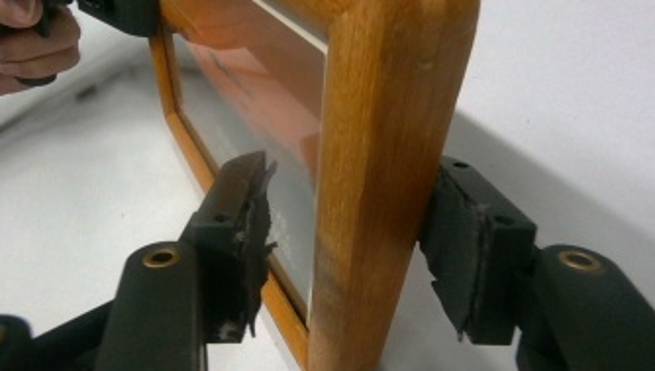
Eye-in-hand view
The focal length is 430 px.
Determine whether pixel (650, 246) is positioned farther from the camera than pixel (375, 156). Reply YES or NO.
YES
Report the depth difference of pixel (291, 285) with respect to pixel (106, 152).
-12.4 centimeters
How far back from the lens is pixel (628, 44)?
17.8 centimeters
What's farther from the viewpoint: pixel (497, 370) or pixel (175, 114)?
Pixel (175, 114)
